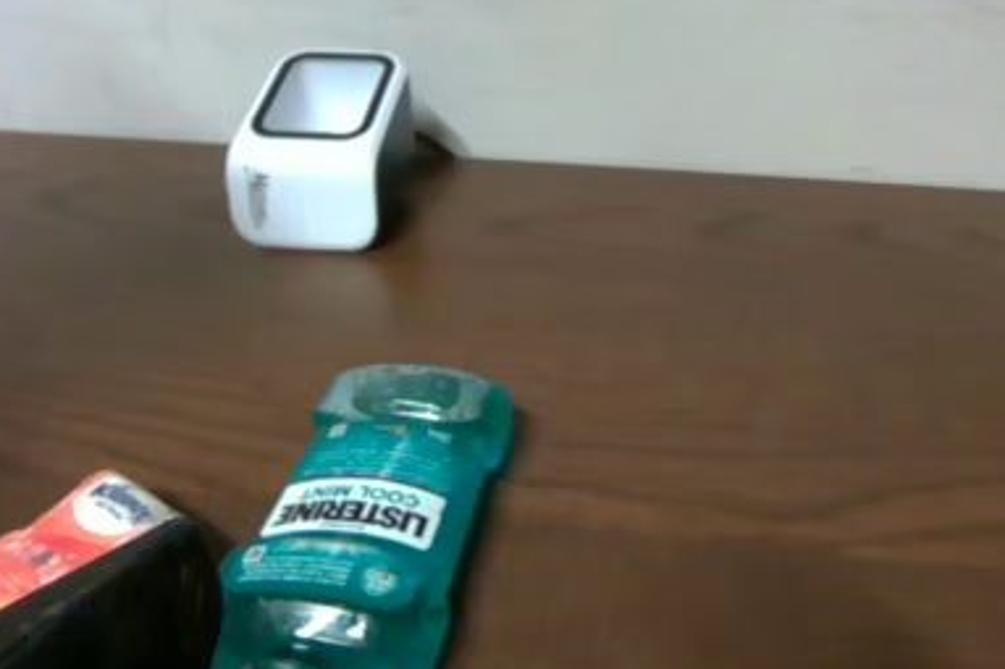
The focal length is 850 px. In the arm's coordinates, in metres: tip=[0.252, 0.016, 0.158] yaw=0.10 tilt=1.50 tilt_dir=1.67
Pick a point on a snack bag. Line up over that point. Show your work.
Snack bag: pixel (106, 512)
Where the gripper would land: below the picture
Error right in the picture ≈ -0.176 m
Error up in the picture ≈ 0.141 m
Picture right, in the arm's axes = (cos(yaw), sin(yaw)) = (cos(0.10), sin(0.10)) = (0.995, 0.100)
Picture up, in the arm's axes = (-sin(yaw), cos(yaw)) = (-0.100, 0.995)
Move = error right * picture right + error up * picture up = -0.176 * (0.995, 0.100) + 0.141 * (-0.100, 0.995) = (-0.189, 0.123) m
Target = tip + move = (0.252, 0.016) + (-0.189, 0.123) = (0.063, 0.139) m
Length of the move = sqrt((-0.189)^2 + 0.123^2) = 0.225 m
Lined up before the move (within 0.02 m)? 0.225 >= 0.02, so no
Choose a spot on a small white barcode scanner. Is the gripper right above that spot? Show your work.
Small white barcode scanner: pixel (321, 145)
Where the gripper would land: below the picture
Error right in the picture ≈ -0.178 m
Error up in the picture ≈ 0.387 m
Picture right, in the arm's axes = (cos(yaw), sin(yaw)) = (cos(0.10), sin(0.10)) = (0.995, 0.100)
Picture up, in the arm's axes = (-sin(yaw), cos(yaw)) = (-0.100, 0.995)
Move = error right * picture right + error up * picture up = -0.178 * (0.995, 0.100) + 0.387 * (-0.100, 0.995) = (-0.216, 0.367) m
Target = tip + move = (0.252, 0.016) + (-0.216, 0.367) = (0.036, 0.383) m
Length of the move = sqrt((-0.216)^2 + 0.367^2) = 0.426 m
Lined up (within 0.02 m)? 0.426 >= 0.02, so no
